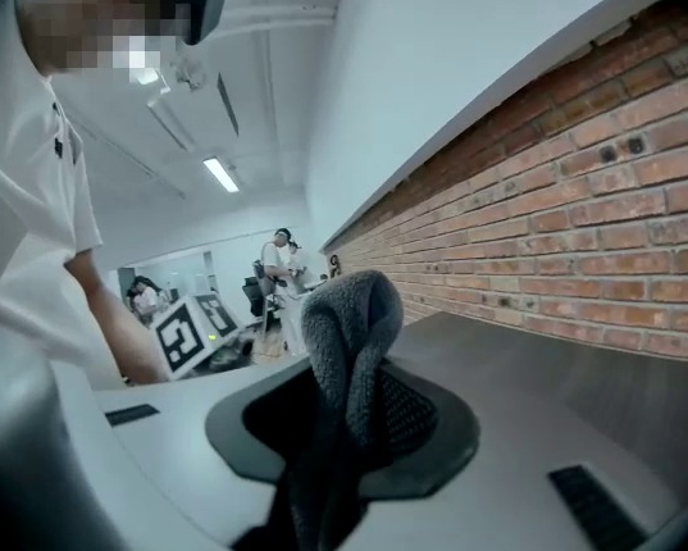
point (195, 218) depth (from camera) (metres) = 3.6
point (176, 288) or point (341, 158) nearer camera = point (341, 158)
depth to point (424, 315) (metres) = 1.1
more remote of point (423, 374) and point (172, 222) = point (172, 222)
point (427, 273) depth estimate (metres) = 1.0
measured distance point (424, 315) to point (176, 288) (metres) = 5.0
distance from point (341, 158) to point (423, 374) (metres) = 1.6
